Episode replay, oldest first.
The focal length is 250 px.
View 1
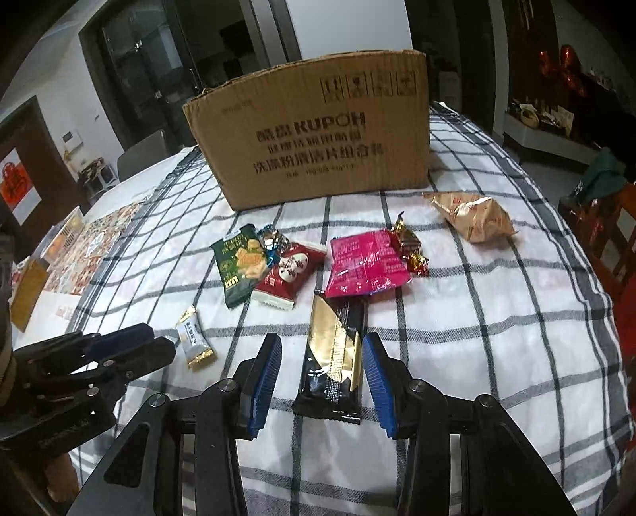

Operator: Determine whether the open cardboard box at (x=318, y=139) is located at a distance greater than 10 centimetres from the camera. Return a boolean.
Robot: true
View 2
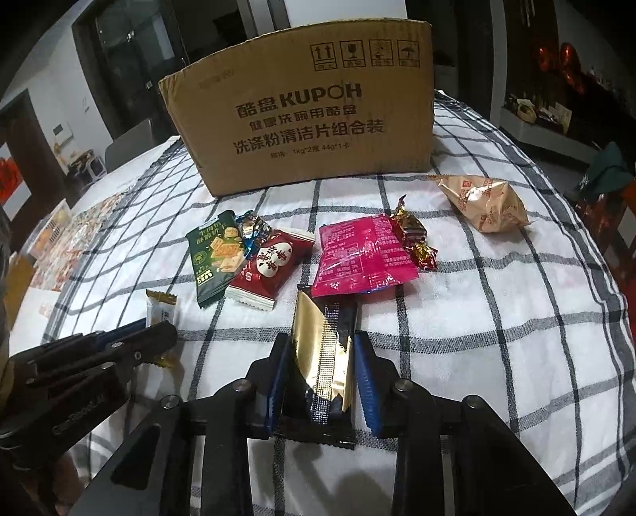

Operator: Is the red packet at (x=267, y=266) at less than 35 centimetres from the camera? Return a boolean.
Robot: true
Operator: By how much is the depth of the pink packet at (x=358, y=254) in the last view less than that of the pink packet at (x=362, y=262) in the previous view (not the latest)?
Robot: 3.1 centimetres
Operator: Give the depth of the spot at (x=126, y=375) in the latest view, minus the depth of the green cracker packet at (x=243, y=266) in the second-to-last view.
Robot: -13.0 centimetres
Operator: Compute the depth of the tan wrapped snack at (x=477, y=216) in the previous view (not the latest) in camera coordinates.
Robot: 16.0 centimetres
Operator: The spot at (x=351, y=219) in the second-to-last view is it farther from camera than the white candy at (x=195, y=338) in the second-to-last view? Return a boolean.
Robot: true
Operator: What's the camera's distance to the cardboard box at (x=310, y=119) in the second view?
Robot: 17.6 centimetres
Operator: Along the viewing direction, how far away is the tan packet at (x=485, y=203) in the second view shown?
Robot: 13.6 centimetres
